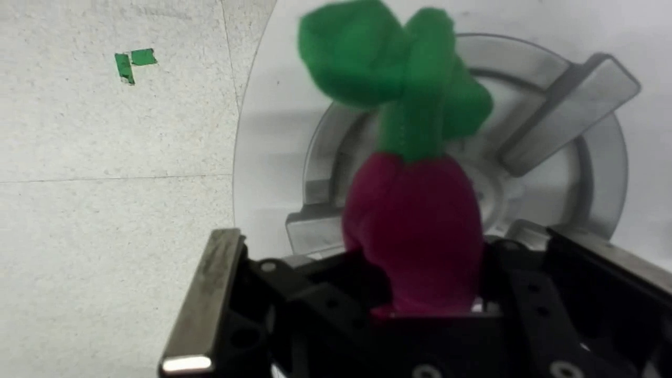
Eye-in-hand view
The distance from the burner grate at [575, 113] to the strawberry plush toy at [414, 210] is 7 centimetres.
From the viewpoint of this photo, the burner grate at [575, 113] is 13 centimetres away.
The difference in camera distance, the surface at [545, 93] minus the surface at [233, 283], is 4 centimetres.
From the camera's viewpoint, the closer of the surface at [501, 125] and the strawberry plush toy at [414, 210] is the strawberry plush toy at [414, 210].
In the real scene, the surface at [515, 107] and the surface at [514, 21] are separated by 3 centimetres, point to point.
The camera sees the surface at [514, 21] at a depth of 14 centimetres.
Measured from the camera, the surface at [72, 58] is 66 centimetres away.
Between the surface at [180, 234] and the surface at [515, 107], the object deeper in the scene is the surface at [180, 234].
